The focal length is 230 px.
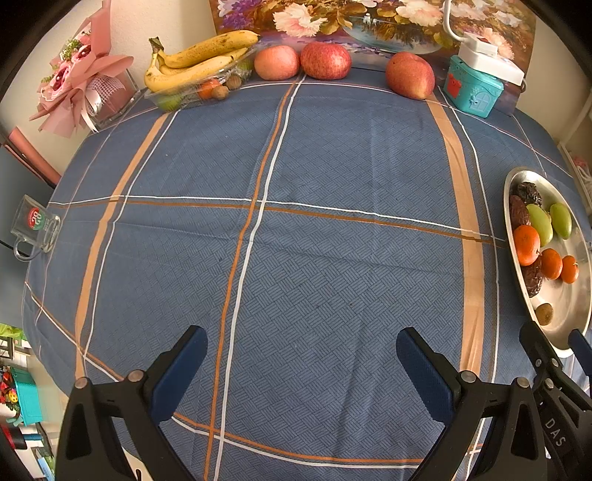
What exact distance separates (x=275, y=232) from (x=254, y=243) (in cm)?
1.9

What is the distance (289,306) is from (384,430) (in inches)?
5.04

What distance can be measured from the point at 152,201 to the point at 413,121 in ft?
1.075

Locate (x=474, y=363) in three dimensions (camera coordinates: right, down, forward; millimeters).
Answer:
(150, 88, 136)

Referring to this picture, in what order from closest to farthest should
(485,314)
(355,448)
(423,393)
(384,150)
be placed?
1. (423,393)
2. (355,448)
3. (485,314)
4. (384,150)

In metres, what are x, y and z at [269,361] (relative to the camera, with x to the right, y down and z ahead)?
(-0.022, 0.076, 0.158)

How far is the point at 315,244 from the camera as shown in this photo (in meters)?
0.183

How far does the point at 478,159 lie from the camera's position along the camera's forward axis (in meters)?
0.191

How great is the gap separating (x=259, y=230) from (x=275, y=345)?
0.316 feet

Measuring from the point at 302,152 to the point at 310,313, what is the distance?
159 millimetres

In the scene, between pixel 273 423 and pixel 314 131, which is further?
pixel 314 131

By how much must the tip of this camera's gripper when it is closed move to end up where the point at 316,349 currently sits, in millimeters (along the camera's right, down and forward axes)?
(13, 31, 27)

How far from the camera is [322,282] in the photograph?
17.4cm

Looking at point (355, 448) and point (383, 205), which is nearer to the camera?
point (355, 448)

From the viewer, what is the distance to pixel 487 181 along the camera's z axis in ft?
0.606

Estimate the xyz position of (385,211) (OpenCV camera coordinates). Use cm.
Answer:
(7.6, -4.3, 18.7)

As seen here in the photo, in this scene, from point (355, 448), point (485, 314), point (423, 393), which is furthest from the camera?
point (485, 314)

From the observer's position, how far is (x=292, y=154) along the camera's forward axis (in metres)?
0.216

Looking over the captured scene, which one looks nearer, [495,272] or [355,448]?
[355,448]

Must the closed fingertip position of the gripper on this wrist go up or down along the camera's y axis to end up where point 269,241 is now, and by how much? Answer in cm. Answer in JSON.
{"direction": "up", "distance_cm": 5.1}

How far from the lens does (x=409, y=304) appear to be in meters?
0.161

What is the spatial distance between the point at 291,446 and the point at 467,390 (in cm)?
14.4

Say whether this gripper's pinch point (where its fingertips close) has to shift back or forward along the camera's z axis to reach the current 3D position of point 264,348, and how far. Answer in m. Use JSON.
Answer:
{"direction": "forward", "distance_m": 0.031}

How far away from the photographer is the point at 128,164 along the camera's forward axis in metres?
0.253

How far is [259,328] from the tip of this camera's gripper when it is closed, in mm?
50

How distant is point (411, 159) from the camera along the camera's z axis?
200 mm

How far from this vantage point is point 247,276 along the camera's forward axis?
181mm
